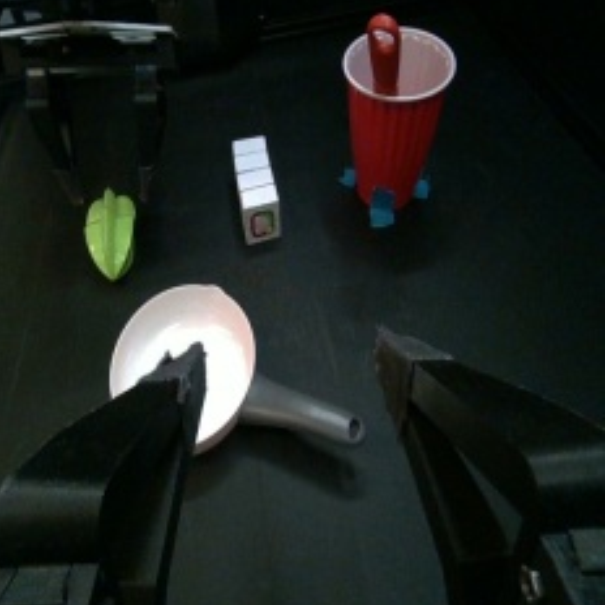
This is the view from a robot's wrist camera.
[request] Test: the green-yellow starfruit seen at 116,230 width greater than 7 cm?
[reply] no
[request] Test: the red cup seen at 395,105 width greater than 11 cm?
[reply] no
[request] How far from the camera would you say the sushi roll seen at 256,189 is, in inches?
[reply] The estimated depth of the sushi roll seen at 256,189 from the camera is 16.0 in.
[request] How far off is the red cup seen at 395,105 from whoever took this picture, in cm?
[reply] In this image, the depth of the red cup seen at 395,105 is roughly 34.2 cm.
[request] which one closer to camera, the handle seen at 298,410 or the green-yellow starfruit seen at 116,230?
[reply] Between the handle seen at 298,410 and the green-yellow starfruit seen at 116,230, the one closer to the camera is the handle.
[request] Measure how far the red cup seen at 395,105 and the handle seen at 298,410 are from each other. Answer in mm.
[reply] Between the red cup seen at 395,105 and the handle seen at 298,410, the distance is 207 mm.
